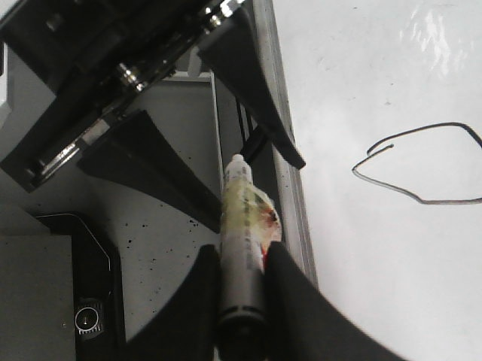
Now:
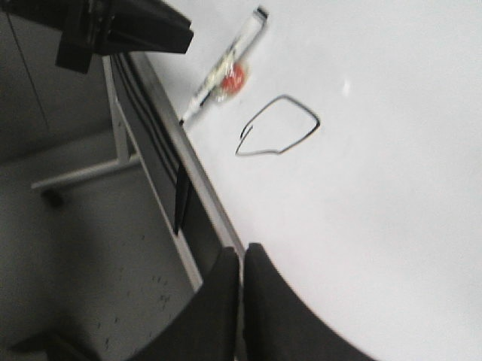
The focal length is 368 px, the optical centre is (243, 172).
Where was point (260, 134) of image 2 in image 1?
[401, 162]
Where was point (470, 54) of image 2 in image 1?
out of view
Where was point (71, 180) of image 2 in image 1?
hidden
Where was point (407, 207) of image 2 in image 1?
out of view
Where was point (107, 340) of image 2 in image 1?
[129, 241]
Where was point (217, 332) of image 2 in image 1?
on the gripper
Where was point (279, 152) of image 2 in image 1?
[424, 200]
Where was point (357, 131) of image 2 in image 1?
out of view
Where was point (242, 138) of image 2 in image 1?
[369, 154]
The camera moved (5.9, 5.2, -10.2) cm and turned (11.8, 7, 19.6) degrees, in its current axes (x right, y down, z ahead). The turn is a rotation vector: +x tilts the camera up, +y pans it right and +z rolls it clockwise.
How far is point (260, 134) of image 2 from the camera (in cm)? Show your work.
In image 1: (401, 162)
Lens distortion: small
With the camera's turn undone = (401, 162) rotated by (-11.8, -7, -19.6) degrees = (352, 193)
Parallax in x = 352 - 260 = 92 px
Pixels from centre = 352 - 243 = 109 px
Depth = (focal length * move right - pixels from centre * move ahead) / parallax = (368 * 5.9 - 109 * (-10.2)) / 92 = (2171.2 - (-1111.8)) / 92 = 3283 / 92 = 35.7 cm
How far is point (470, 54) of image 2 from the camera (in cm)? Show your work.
In image 1: out of view, so can't triangulate
Estimated depth ~ 26.9 cm
